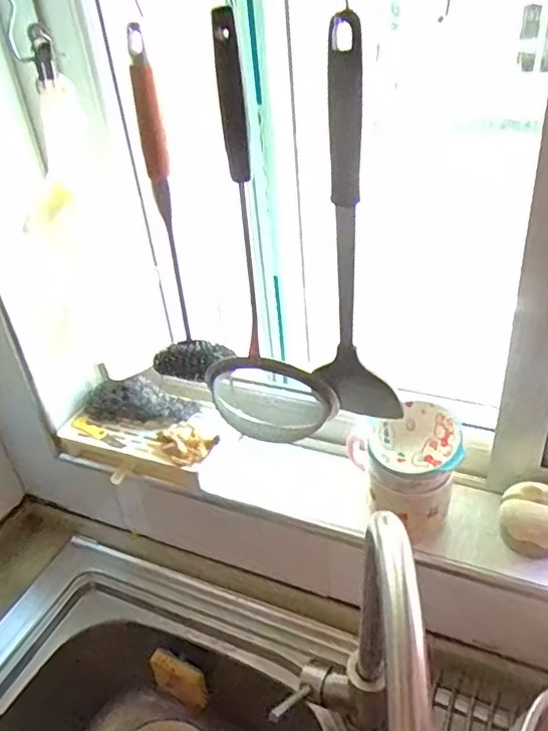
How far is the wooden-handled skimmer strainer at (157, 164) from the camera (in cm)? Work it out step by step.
Edge pixels: (127, 25), (223, 358)
Physical size: about 30.8 cm
Apparent size = sqrt((223 - 127)^2 + (358 - 25)^2) = 347 px
Focal length: about 580 px
Depth = focal length * physical size / apparent size = 580 * 30.8 / 347 = 51.5 cm
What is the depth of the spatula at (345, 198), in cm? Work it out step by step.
Edge pixels: (332, 20), (373, 417)
Physical size: about 32.3 cm
Apparent size = sqrt((373 - 332)^2 + (417 - 20)^2) = 399 px
Depth = focal length * physical size / apparent size = 580 * 32.3 / 399 = 47.0 cm
